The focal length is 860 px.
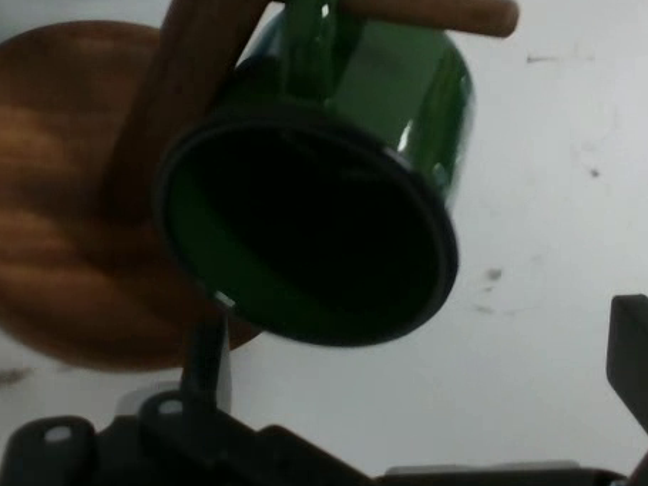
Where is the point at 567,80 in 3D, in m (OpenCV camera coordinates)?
(0.131, -0.088, 0.477)

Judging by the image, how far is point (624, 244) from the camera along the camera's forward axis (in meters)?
0.44

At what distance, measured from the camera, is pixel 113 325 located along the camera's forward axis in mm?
302

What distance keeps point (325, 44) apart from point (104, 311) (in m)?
0.14

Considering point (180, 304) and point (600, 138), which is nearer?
point (180, 304)

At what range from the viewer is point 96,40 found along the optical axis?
0.34 meters

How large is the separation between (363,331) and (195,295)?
7.8cm

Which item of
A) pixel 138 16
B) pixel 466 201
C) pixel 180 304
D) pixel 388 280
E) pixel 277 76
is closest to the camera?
pixel 277 76

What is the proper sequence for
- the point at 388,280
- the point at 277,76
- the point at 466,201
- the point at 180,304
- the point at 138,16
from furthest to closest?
the point at 466,201 > the point at 138,16 > the point at 180,304 > the point at 388,280 > the point at 277,76

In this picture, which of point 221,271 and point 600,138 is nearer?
point 221,271

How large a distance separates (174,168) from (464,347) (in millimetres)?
181

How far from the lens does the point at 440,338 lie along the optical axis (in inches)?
14.61

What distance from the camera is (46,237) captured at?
0.30 m

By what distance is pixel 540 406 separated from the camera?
380 mm

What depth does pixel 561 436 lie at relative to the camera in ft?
1.24

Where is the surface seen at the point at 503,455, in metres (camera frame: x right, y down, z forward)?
(0.073, 0.087, 0.361)

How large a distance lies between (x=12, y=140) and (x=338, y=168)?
0.12 m

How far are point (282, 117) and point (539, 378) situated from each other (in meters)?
0.21

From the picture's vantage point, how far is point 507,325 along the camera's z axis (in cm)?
39.0

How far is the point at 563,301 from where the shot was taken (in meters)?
0.41

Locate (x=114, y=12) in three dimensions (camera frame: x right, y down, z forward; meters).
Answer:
(-0.089, -0.099, 0.363)

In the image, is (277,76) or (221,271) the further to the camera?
(221,271)

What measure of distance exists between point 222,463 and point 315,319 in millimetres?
159
